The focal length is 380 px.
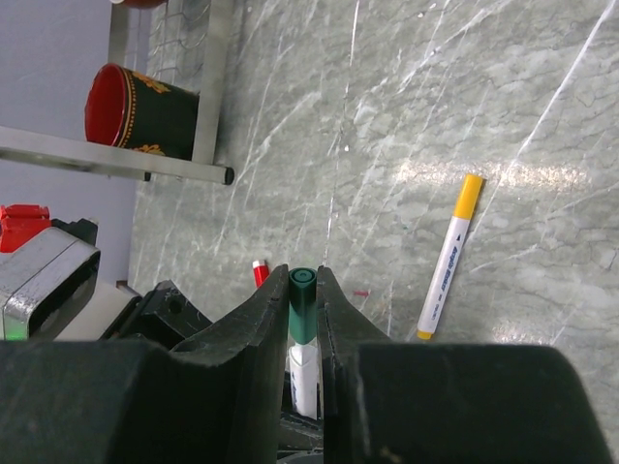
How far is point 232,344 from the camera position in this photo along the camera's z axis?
76 millimetres

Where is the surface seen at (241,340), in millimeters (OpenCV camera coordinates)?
(-14, 22, 79)

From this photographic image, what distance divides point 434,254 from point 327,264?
10.9 cm

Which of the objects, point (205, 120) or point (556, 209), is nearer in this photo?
point (556, 209)

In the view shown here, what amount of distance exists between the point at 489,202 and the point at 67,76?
0.704 meters

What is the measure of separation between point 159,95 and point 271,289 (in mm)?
386

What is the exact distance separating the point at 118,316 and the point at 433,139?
0.240 m

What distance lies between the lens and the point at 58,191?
0.662 metres

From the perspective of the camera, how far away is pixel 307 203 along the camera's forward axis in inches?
14.98

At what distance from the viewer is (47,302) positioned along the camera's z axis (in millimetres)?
150

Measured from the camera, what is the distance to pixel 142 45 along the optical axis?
2.237 feet

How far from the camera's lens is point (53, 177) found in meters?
0.655

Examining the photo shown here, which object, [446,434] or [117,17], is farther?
[117,17]

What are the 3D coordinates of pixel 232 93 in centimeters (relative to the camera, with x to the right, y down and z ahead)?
(-9.9, -17.8, 48.8)

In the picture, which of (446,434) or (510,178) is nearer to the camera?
(446,434)

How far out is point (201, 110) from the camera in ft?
1.508

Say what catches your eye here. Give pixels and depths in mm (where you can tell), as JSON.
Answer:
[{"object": "dark green cap", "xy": [301, 307], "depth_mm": 144}, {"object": "red cap", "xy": [262, 273]}, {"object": "yellow pen", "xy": [445, 263], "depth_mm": 265}]

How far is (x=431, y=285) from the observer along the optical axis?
10.76 inches
